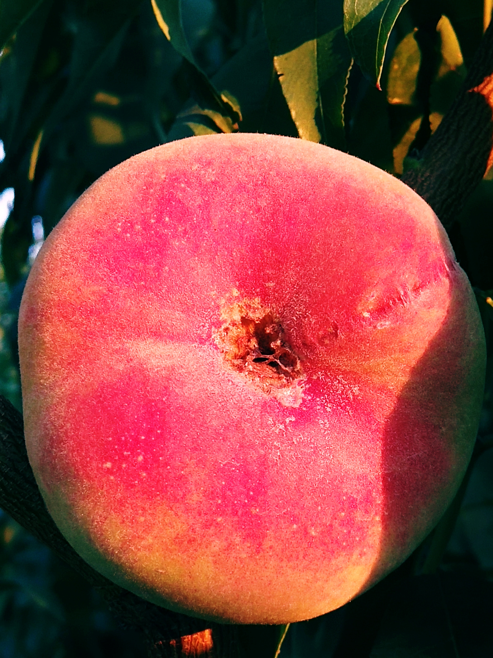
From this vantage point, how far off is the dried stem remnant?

16.6 centimeters.

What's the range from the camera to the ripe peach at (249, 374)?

16.2 centimeters.

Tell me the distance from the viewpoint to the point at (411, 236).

16.3 centimeters.

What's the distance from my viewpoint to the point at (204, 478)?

15.1 centimeters.

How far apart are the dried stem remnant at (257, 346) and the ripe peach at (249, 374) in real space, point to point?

0.6 centimeters.

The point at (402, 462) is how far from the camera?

16.0 centimeters.

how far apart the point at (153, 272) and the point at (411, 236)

3.9 centimeters.

